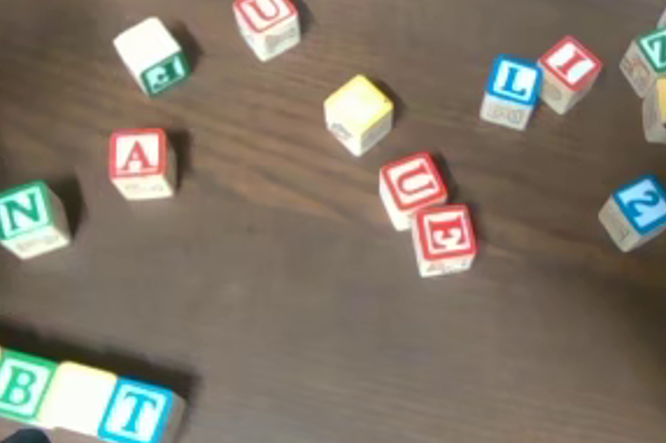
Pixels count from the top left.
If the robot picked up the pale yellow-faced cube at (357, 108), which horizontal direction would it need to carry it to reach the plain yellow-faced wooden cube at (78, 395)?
left
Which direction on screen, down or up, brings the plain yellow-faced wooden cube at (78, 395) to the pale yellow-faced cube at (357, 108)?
up
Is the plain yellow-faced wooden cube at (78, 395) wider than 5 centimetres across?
no
